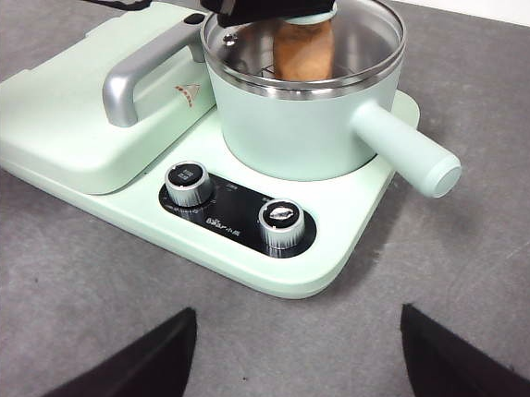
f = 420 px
In the pointing direction, the distance still to close between the jaws and the potato @ column 301, row 48 is 242 mm.
The left/right displacement of the potato @ column 301, row 48 relative to the tool tip is 3 mm right.
To line the gripper up with the potato @ column 301, row 48 in its own frame, it must move 79 mm up.
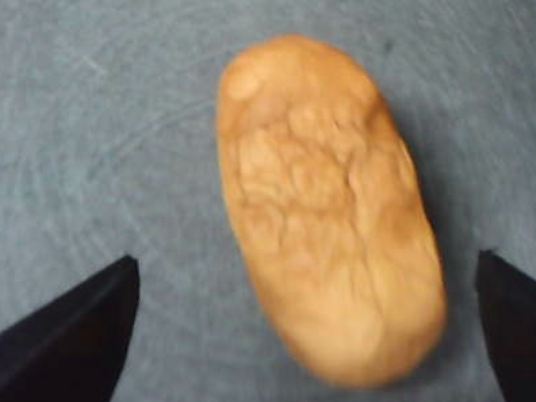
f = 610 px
In the pointing direction, the distance still to close between the jaws and the potato is 30 mm.
The left/right displacement of the potato relative to the tool tip is 5 mm right.
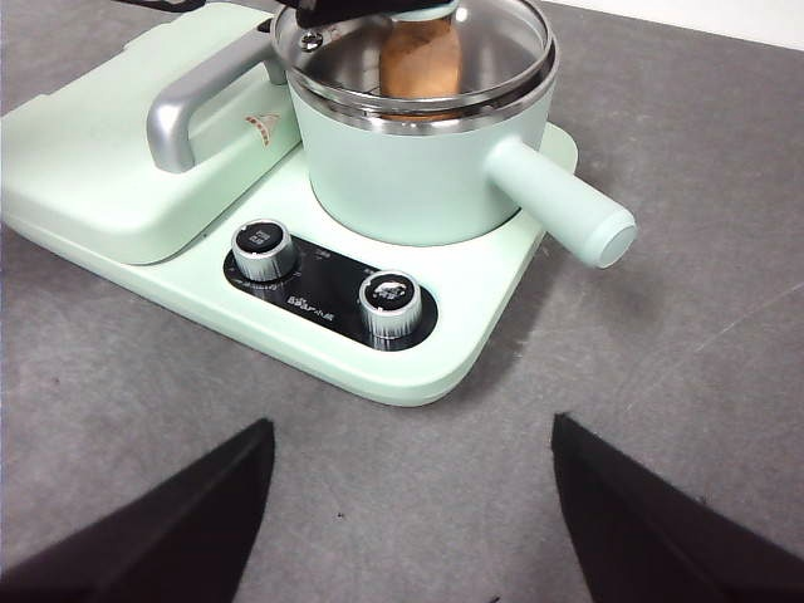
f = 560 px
In the pointing direction, the distance still to close between the jaws and the small steamer @ column 429, row 163 is 202 mm.
The left/right displacement of the small steamer @ column 429, row 163 relative to the tool tip is 9 mm right.
